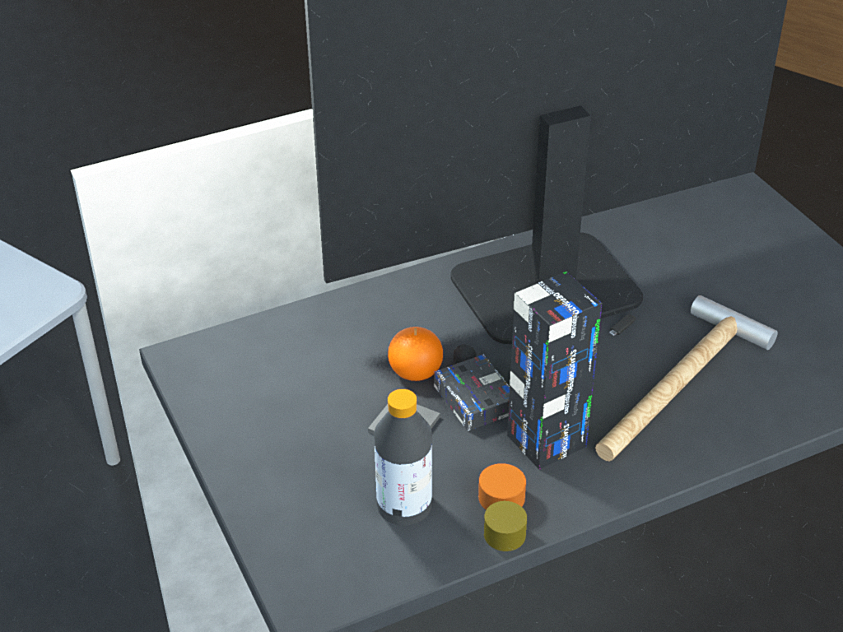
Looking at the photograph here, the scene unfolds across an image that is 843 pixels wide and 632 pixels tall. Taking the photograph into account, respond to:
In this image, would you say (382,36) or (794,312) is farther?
(794,312)

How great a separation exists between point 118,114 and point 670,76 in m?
2.508

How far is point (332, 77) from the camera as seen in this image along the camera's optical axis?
1.428 m

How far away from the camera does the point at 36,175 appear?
358.1 cm

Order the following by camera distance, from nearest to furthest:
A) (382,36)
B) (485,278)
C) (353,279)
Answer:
1. (382,36)
2. (485,278)
3. (353,279)

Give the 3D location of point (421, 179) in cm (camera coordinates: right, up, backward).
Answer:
(0.0, 16.1, -156.2)

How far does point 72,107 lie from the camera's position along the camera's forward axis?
3845mm

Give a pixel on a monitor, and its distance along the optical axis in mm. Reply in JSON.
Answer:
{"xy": [524, 128], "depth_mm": 1577}

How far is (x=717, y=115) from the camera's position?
1.689 m

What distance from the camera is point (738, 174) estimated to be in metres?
1.770

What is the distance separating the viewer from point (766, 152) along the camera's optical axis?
11.964ft

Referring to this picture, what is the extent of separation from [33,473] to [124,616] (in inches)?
17.41

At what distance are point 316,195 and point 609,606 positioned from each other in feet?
3.508

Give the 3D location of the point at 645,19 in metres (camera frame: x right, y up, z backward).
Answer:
(0.262, 0.347, -1.547)

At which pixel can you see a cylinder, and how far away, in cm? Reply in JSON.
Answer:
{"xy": [501, 485], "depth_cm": 146.1}

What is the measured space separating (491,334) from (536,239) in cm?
13.4

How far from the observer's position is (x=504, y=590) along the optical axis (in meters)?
2.519

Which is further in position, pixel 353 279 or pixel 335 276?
pixel 353 279

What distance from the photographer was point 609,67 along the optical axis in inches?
61.84
